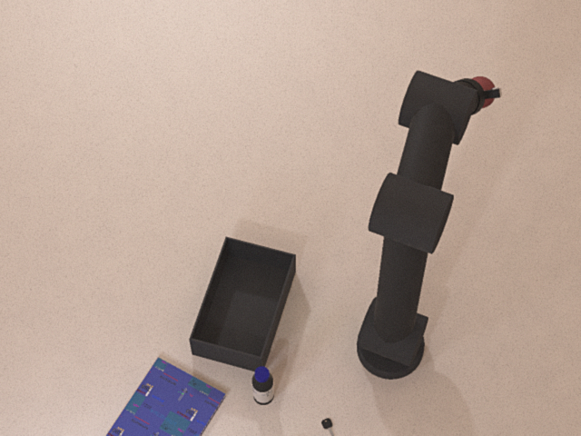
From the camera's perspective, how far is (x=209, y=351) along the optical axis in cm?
274.0

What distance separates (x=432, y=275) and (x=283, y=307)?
338 millimetres

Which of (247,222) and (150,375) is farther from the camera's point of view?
(247,222)

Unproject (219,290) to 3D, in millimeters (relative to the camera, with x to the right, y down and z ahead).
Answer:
(-156, 158, 2858)

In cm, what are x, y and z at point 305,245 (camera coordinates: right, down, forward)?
(3.3, 6.2, 291.1)

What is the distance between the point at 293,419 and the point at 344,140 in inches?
27.28

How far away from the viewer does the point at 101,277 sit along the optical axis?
9.445ft

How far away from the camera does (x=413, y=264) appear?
235.7cm

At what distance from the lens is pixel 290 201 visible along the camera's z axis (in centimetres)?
296.6

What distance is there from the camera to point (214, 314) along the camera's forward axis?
283.0 centimetres

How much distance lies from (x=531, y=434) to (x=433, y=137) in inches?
28.91

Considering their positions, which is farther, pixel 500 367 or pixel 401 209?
pixel 500 367

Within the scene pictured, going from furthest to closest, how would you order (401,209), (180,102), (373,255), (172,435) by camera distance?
(180,102) > (373,255) > (172,435) > (401,209)

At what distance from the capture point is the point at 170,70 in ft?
10.305

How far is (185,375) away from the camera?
9.025ft

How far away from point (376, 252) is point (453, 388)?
1.171ft

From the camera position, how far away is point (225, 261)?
2.877 m
